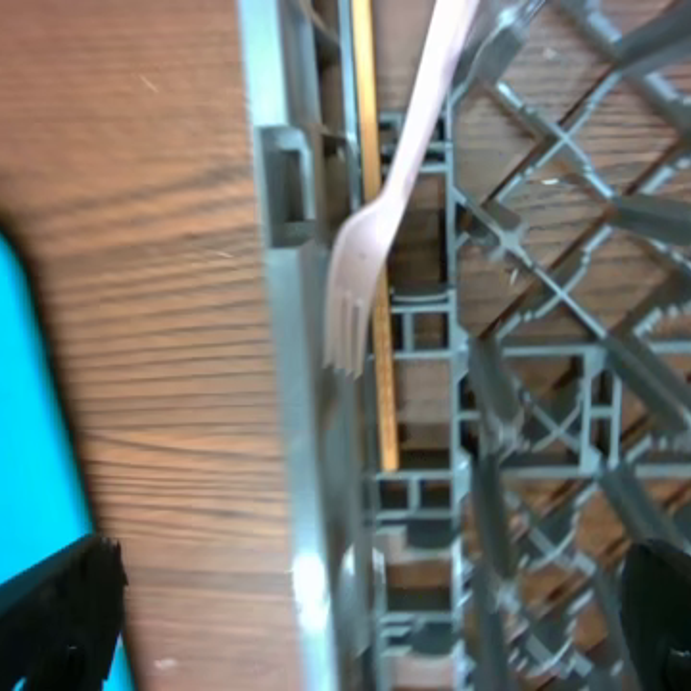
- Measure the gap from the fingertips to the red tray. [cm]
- no red tray in this image
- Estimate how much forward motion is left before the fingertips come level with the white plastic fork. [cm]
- approximately 12.2 cm
